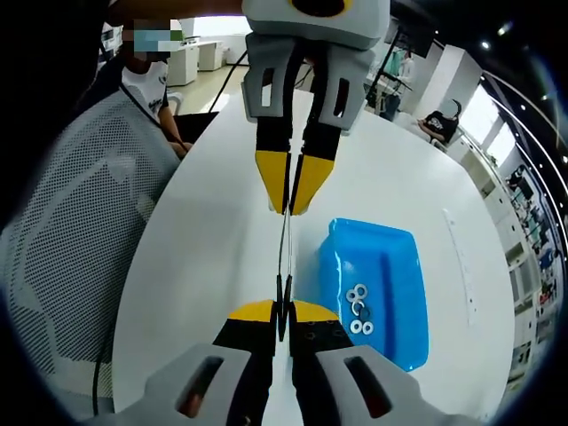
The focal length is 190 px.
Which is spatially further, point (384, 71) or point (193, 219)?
point (384, 71)

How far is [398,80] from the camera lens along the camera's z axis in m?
1.12

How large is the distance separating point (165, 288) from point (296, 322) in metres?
0.16

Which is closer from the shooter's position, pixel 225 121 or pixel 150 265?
pixel 150 265

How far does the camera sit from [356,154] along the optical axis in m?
0.37

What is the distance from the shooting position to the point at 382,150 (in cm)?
42.3

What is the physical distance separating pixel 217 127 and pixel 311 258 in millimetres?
312

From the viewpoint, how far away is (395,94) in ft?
5.04

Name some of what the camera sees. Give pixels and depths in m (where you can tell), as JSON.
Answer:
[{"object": "container", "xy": [390, 266], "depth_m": 0.221}, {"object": "tweezers", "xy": [285, 248]}]

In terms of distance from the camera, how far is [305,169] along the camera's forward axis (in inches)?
4.62

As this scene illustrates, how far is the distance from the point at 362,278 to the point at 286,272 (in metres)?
0.10

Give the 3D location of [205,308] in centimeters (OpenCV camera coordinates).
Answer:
(-8.1, 9.2, 16.1)

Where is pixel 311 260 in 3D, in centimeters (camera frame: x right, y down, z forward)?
(3.0, 5.1, 21.5)

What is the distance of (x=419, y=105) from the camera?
9.000ft

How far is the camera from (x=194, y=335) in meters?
0.14

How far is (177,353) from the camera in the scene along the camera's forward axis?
0.12 meters

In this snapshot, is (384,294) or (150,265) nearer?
(150,265)

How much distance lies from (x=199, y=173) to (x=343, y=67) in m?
0.24
